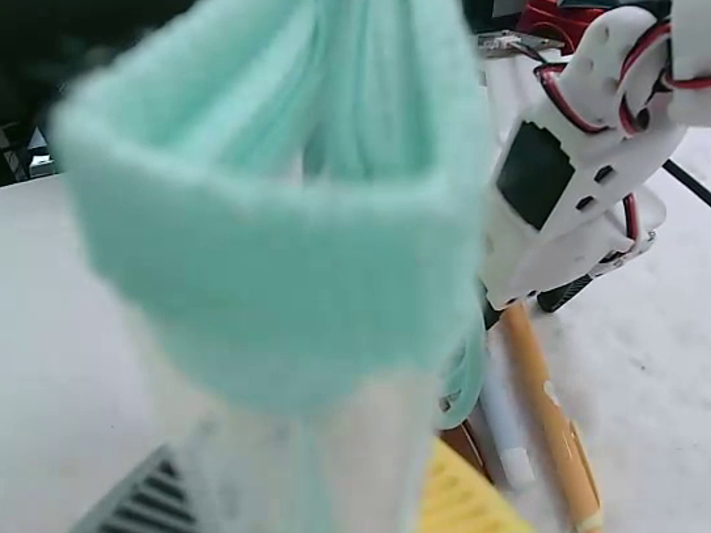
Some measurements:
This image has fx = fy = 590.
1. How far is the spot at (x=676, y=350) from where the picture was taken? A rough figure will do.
29 centimeters
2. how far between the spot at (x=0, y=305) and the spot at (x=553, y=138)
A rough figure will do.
31 centimeters
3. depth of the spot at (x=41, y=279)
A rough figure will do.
35 centimeters
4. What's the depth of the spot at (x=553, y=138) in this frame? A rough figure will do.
20 centimeters
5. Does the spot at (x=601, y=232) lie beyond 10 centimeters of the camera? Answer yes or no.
yes
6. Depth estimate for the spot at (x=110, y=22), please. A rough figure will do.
50 centimeters
